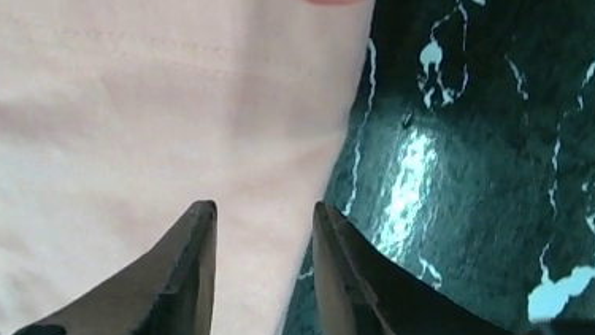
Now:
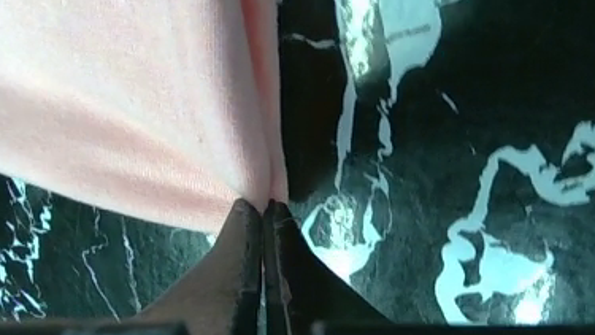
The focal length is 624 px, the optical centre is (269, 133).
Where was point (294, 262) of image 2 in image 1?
on the gripper
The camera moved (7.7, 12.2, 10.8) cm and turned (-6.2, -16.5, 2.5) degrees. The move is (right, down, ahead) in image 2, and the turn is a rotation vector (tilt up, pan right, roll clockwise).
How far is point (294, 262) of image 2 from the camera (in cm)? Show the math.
Same point in image 1: it moves with the camera, so can't triangulate
Estimated depth ≈ 10.2 cm
